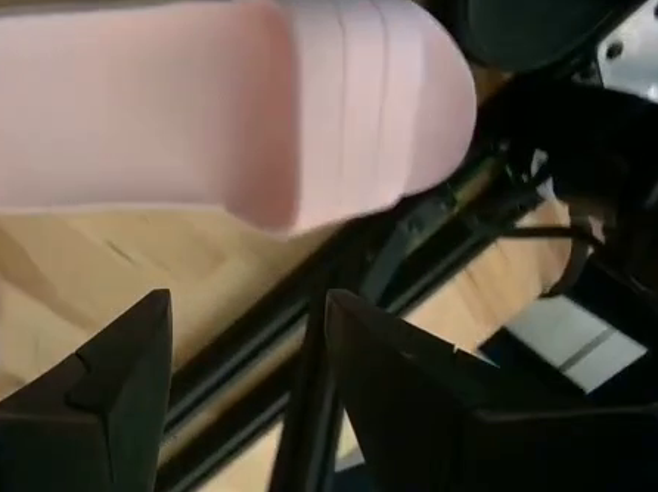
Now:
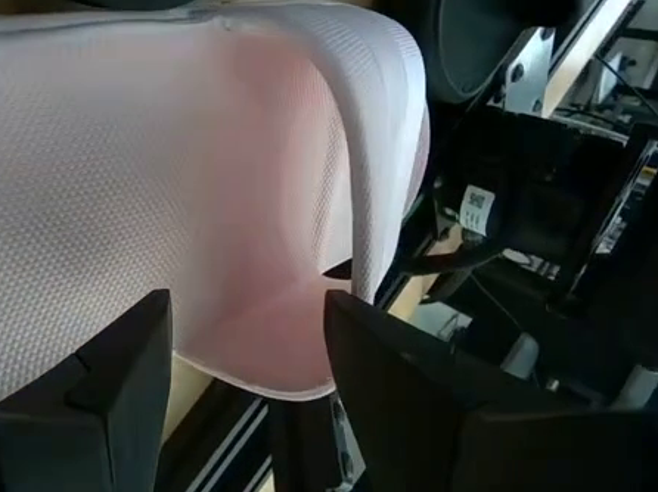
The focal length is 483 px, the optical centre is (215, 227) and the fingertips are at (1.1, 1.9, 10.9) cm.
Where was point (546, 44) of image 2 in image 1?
out of view
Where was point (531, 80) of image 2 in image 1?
[648, 60]
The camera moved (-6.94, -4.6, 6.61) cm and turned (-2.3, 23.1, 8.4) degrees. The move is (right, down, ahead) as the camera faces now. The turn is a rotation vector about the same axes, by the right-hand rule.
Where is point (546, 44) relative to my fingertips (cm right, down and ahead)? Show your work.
Match in image 1: out of view, so can't triangulate
Estimated depth ≈ 26.9 cm
Right of the camera ≈ 18.8 cm
Down from the camera ≈ -10.3 cm
Offset = (right, down, depth) − fingertips = (18.8, -10.3, 26.9) − (1.1, 1.9, 10.9) = (17.7, -12.2, 16.0) cm
Between the fingers? no
